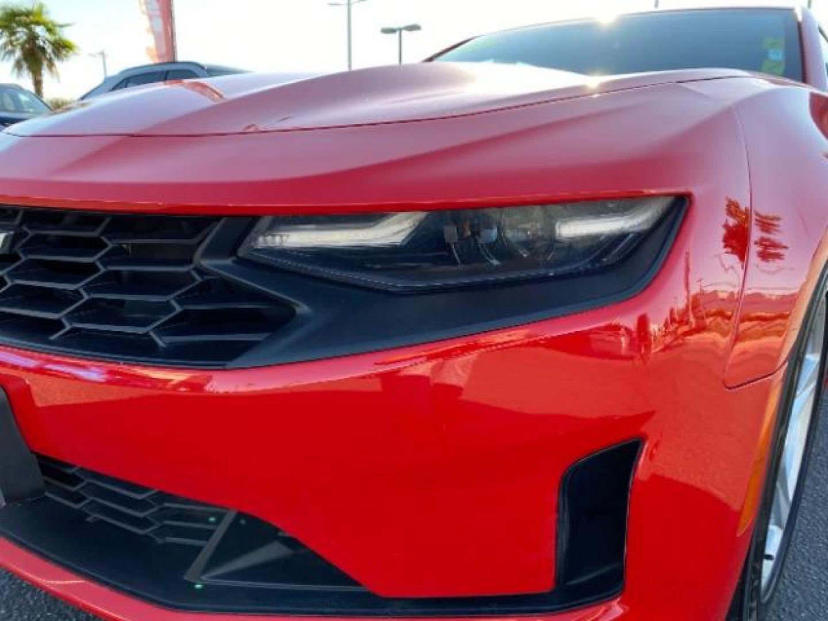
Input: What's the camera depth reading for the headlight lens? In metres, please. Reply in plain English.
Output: About 1.4 metres.
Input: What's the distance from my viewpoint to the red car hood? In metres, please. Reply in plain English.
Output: That's 1.7 metres.
